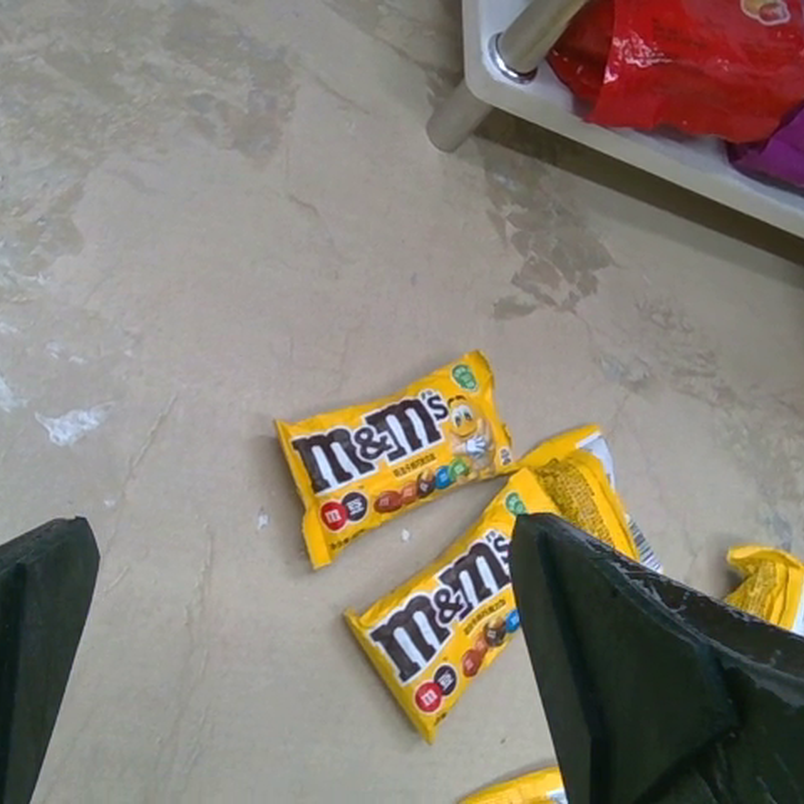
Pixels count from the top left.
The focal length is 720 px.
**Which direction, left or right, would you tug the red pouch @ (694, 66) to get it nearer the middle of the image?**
Left.

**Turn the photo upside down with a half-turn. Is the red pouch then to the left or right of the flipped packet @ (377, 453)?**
Left.

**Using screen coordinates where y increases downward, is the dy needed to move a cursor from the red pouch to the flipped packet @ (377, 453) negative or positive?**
Positive.

